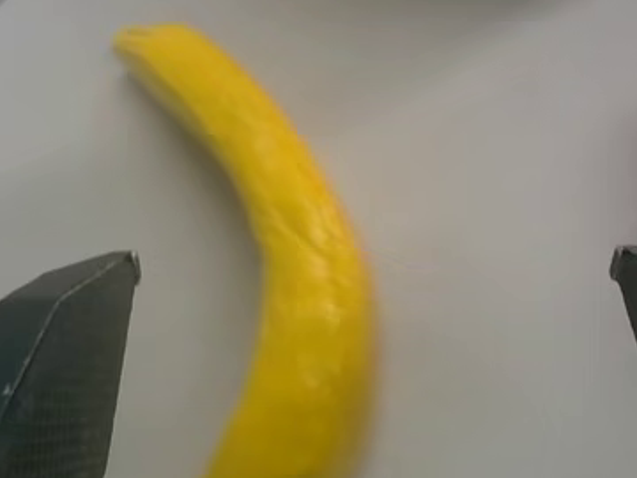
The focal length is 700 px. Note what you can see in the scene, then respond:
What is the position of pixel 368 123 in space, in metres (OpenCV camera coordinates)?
(0.015, -0.034, 0.203)

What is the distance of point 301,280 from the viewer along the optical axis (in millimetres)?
147

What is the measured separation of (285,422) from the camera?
13.5 centimetres

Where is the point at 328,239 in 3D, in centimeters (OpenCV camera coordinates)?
(0.2, 0.0, 15.3)

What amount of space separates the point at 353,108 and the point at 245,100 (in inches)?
1.62

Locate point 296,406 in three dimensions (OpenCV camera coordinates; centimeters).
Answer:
(-0.4, 3.2, 13.6)

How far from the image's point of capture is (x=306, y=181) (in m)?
0.16

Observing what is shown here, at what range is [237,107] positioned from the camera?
6.92 inches

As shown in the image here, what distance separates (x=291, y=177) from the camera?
0.530 ft

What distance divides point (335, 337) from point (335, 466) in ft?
0.08

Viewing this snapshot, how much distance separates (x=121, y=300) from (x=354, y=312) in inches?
2.50

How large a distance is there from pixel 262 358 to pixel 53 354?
0.08 metres

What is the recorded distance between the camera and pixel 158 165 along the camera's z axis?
205 mm

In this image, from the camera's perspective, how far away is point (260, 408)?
0.14 m

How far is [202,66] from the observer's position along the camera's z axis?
0.19 m

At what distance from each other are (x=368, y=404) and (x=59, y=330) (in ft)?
0.30

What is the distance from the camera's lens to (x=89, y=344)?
78 millimetres
